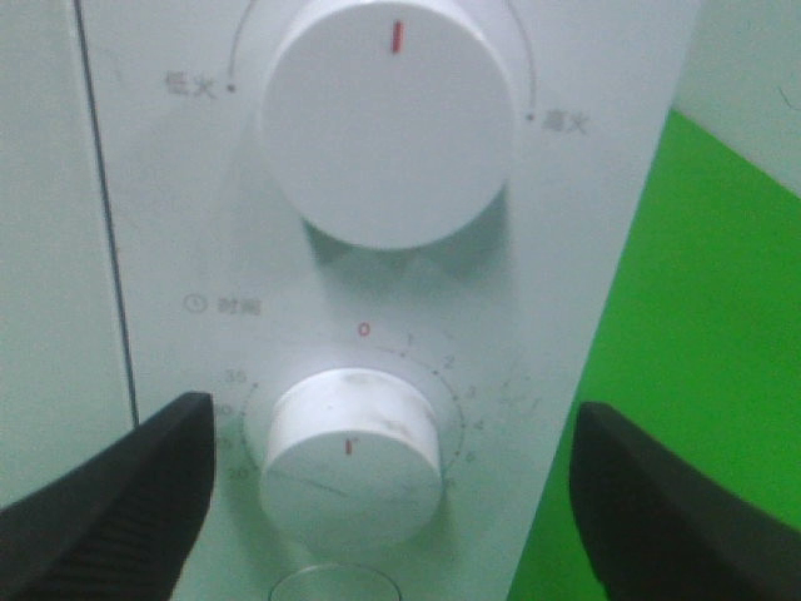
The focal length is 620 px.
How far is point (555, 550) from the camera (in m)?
0.235
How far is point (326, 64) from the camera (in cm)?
8.3
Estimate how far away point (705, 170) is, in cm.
62.9
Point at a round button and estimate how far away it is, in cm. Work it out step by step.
Location: (391, 113)
Edges: (260, 124), (516, 124)
Size in the image = 516 - 260 = 256 px
Actual size ≈ 3.6 cm
Depth = focal length · actual size / size in the image = 620 · 3.6 / 256 = 8.7 cm
